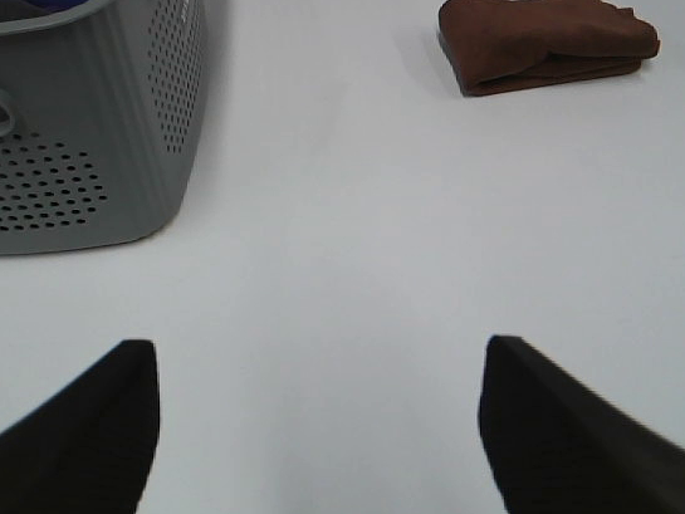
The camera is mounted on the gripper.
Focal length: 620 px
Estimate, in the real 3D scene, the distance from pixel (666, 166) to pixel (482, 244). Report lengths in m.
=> Roughly 0.175 metres
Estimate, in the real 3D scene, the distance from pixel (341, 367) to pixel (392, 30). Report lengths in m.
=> Roughly 0.379 metres
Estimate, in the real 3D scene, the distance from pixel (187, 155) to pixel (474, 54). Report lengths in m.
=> Roughly 0.265 metres
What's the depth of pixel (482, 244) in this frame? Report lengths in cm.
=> Roughly 45.3 centimetres
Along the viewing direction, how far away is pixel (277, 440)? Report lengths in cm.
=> Roughly 36.4 centimetres
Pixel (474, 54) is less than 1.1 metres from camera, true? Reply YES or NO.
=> YES
